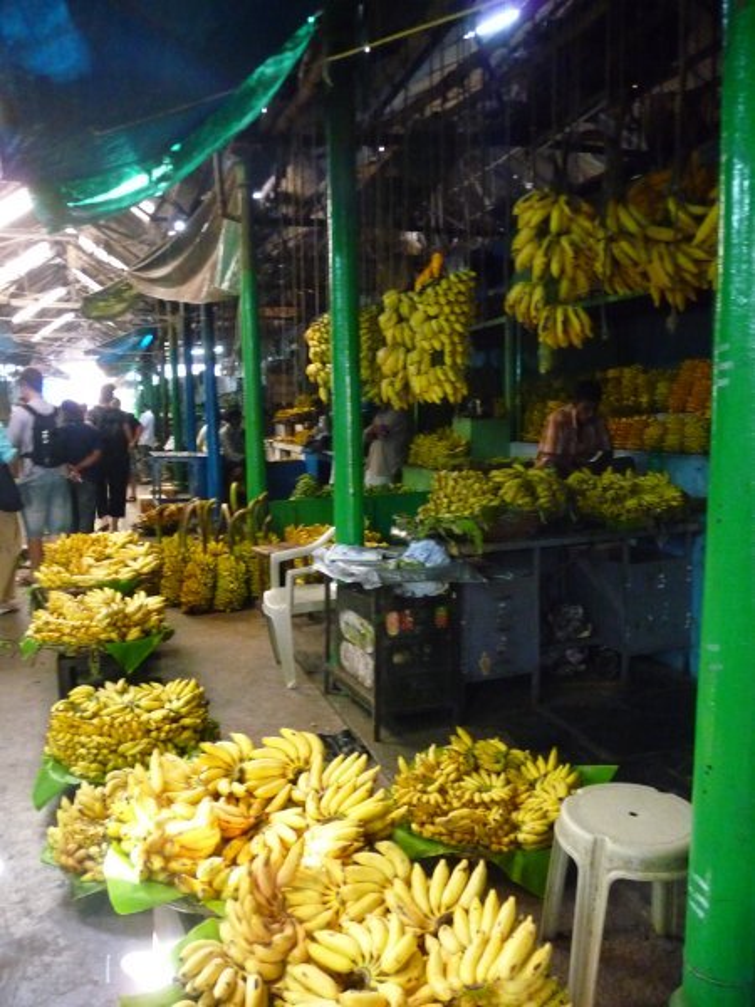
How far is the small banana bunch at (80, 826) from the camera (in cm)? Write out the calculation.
Edges: (85, 783), (71, 876)
Actual size ≈ 37.9 cm
Apparent size = √((85 - 71)² + (876 - 783)²) = 94 px
Focal length ≈ 760 px
Distance from the camera = focal length · actual size / apparent size = 760 · 37.9 / 94 = 306.4 cm
